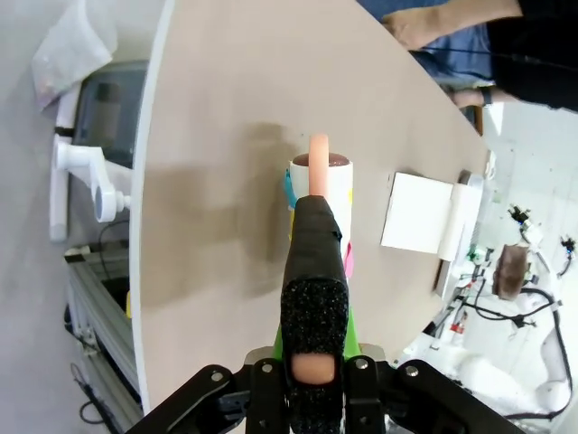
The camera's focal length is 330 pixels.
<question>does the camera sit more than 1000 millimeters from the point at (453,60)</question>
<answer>No.</answer>
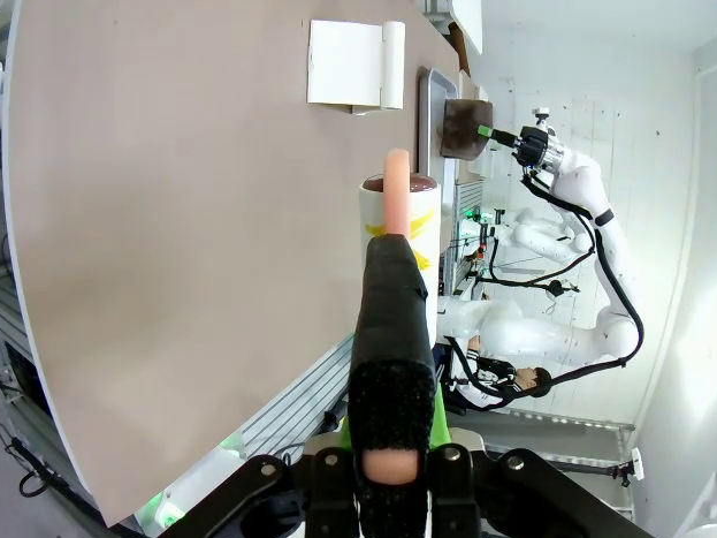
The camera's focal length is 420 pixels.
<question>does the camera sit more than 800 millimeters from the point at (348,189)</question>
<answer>No.</answer>
